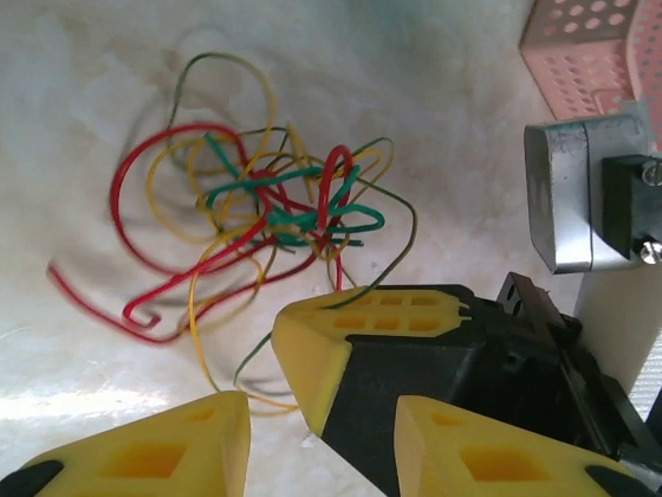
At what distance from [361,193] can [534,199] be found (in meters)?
0.145

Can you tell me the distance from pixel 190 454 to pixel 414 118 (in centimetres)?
27.5

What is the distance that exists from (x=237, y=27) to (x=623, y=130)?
16.0 centimetres

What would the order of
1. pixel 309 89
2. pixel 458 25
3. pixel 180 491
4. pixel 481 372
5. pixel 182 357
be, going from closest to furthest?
pixel 180 491 < pixel 481 372 < pixel 182 357 < pixel 309 89 < pixel 458 25

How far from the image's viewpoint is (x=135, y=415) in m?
0.203

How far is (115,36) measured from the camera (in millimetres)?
169

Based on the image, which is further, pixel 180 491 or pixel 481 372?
pixel 481 372

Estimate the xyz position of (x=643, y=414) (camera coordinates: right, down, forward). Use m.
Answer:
(0.082, 0.044, 0.123)

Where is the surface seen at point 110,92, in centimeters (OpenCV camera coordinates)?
(-8.3, -5.9, 17.2)

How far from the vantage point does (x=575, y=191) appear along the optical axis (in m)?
0.120

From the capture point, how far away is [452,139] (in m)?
0.341

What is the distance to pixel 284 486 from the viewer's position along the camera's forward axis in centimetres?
28.1

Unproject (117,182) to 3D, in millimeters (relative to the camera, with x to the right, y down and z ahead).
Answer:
(-84, -26, 179)

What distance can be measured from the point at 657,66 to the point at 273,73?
0.485 metres

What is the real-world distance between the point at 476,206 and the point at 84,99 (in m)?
0.304

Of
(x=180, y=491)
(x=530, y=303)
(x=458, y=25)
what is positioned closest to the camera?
(x=180, y=491)

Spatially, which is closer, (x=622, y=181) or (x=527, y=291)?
(x=622, y=181)

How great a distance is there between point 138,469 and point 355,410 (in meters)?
0.077

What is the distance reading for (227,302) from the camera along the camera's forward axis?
0.747ft

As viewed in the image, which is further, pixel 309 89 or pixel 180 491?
pixel 309 89

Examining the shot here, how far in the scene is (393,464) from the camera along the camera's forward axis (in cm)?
13.9

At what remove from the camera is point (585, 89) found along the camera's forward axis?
39.2cm

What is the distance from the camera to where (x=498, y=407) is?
0.439 feet
